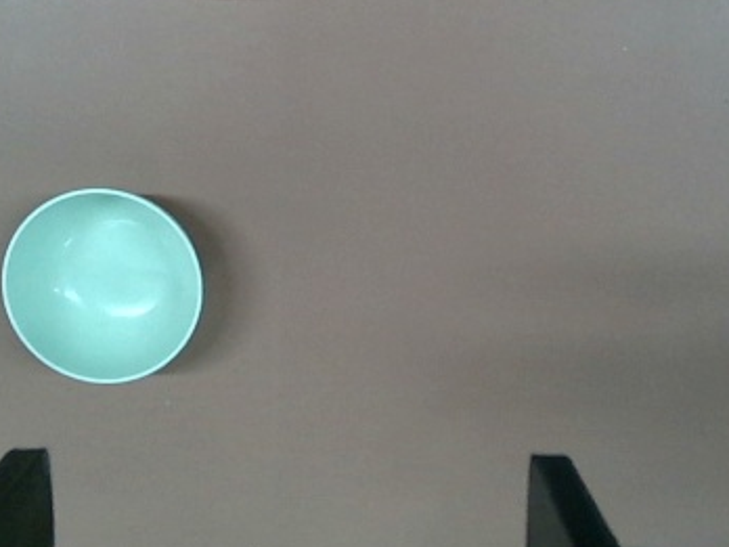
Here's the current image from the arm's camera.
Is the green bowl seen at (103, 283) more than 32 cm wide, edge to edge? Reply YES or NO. NO
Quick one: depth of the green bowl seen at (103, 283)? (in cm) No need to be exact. 60
